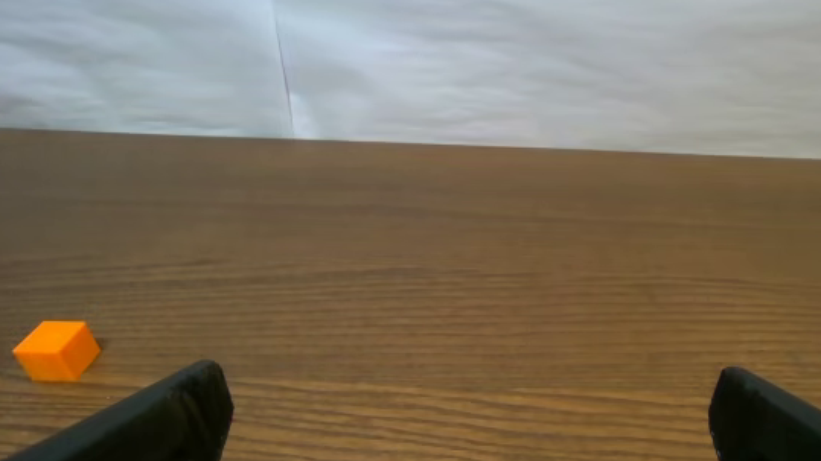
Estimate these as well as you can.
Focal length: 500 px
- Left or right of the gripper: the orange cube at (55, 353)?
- left
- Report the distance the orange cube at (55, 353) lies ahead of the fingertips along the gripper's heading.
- 12.0 centimeters
